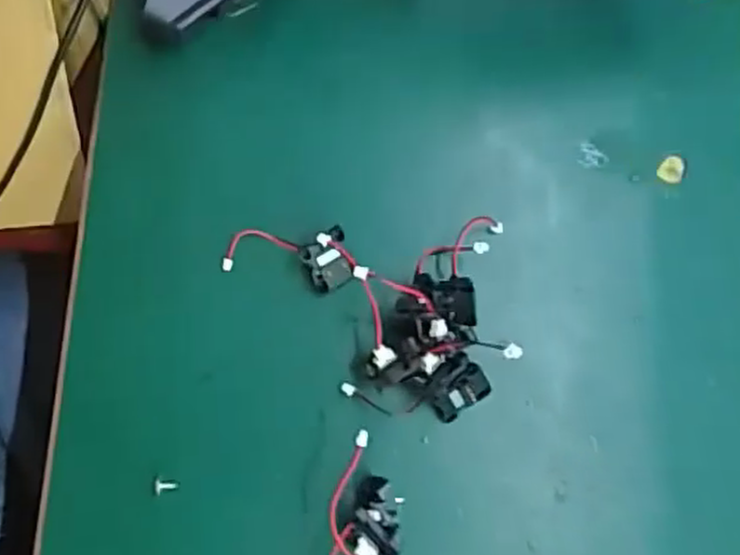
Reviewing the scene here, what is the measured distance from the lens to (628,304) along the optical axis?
32.9 centimetres

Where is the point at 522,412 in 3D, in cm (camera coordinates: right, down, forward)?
(6.0, 5.3, 31.2)

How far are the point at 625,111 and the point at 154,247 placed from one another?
22.8 cm

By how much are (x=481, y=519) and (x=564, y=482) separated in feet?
0.119

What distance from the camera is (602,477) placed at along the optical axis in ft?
1.038

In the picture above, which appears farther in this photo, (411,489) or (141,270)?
(141,270)

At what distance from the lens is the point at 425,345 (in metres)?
0.293

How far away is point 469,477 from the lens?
309mm

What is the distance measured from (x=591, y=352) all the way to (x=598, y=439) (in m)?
0.034

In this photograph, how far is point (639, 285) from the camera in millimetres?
332

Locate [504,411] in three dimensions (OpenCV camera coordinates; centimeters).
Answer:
(5.3, 5.2, 31.2)

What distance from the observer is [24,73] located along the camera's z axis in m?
0.306

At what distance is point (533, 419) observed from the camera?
0.313m

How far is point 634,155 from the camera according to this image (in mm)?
339

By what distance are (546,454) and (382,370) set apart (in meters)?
0.075

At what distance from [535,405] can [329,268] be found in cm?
10.0

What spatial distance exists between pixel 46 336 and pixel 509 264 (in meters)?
0.257

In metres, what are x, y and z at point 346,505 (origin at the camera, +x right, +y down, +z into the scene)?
(-0.011, 0.087, 0.297)

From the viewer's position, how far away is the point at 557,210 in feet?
1.092
